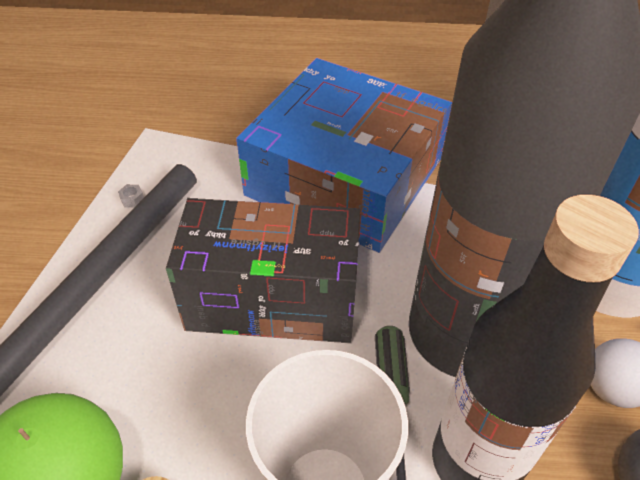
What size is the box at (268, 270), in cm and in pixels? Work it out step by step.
True size ≈ 12.5 cm
Edges: (167, 264), (356, 276)
Size in pixels = √((356 - 167)² + (276 - 264)²) = 189 px
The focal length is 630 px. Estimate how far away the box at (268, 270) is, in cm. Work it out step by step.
Depth = focal length × true size / size in pixels = 630 × 12.5 / 189 = 41.7 cm
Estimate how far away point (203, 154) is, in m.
0.605
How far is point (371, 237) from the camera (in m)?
0.516
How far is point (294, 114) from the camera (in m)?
0.536
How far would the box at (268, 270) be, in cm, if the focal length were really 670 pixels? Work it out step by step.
Depth = focal length × true size / size in pixels = 670 × 12.5 / 189 = 44.3 cm
